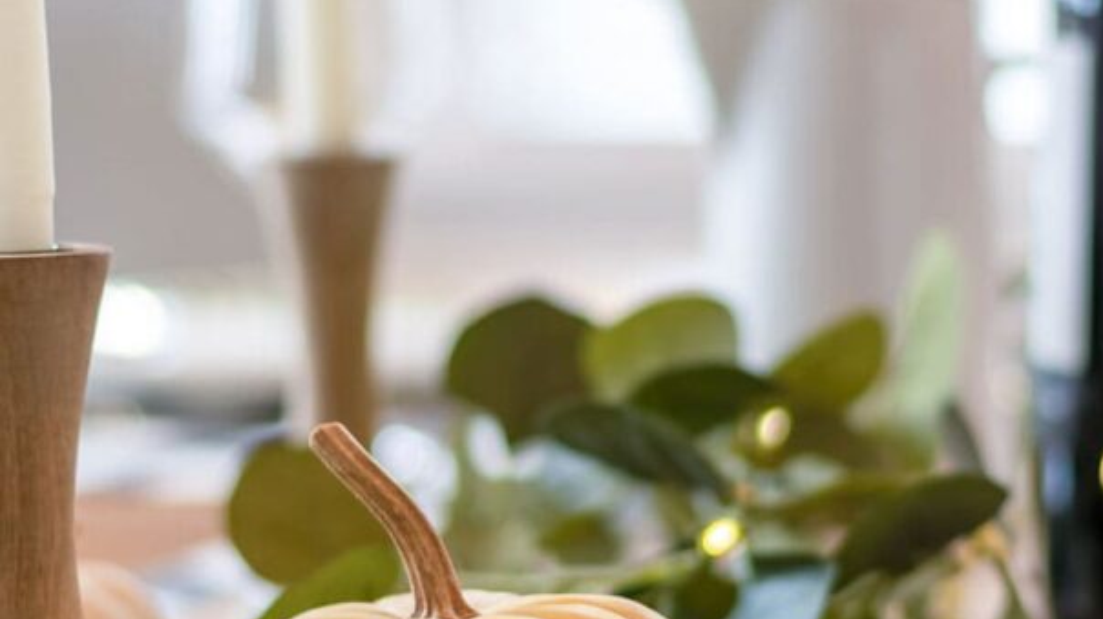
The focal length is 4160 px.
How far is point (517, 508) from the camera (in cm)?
107.2
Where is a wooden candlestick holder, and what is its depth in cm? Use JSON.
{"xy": [333, 282], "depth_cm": 117.9}
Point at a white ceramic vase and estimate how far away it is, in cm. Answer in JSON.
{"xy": [842, 150], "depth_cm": 120.6}
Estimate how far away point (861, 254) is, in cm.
121.2
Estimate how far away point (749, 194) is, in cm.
121.5
